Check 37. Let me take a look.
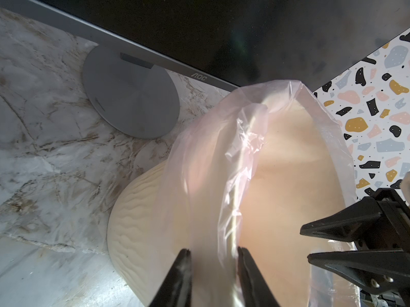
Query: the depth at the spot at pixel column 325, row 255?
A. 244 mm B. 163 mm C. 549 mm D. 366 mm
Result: B
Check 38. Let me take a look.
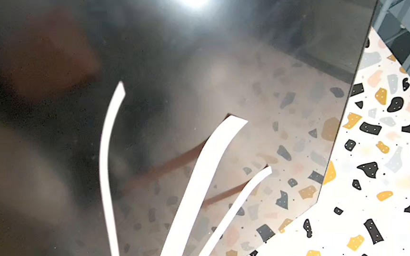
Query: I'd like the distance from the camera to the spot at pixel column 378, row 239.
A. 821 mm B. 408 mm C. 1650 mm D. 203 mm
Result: A
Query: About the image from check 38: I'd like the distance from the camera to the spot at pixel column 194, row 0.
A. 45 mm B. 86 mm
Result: B
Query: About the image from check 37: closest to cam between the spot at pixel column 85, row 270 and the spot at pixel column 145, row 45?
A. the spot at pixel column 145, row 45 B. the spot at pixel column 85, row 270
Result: A
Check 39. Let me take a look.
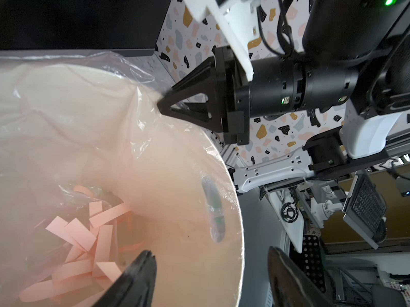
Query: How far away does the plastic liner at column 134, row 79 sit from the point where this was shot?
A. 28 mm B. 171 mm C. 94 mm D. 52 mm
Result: B
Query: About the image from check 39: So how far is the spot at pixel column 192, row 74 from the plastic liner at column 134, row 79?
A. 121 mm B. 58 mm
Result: B
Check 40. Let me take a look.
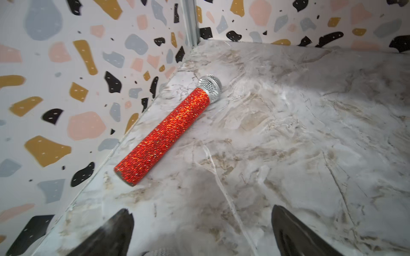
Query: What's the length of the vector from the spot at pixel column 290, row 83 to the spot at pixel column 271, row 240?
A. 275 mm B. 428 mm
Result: A
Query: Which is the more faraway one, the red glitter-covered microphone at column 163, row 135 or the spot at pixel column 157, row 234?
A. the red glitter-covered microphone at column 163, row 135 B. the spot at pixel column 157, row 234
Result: A
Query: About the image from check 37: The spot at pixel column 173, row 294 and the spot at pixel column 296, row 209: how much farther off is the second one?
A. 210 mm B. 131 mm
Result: A
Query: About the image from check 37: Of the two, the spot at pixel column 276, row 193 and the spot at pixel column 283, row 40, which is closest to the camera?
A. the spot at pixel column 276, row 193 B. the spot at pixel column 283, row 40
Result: B
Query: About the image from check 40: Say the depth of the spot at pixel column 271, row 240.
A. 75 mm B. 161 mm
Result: B
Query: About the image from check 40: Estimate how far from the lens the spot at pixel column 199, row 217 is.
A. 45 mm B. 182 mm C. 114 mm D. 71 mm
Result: B
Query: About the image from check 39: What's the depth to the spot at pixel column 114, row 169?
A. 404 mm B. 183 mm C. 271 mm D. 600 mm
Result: C
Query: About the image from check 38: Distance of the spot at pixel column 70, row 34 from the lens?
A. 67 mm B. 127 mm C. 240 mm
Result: A
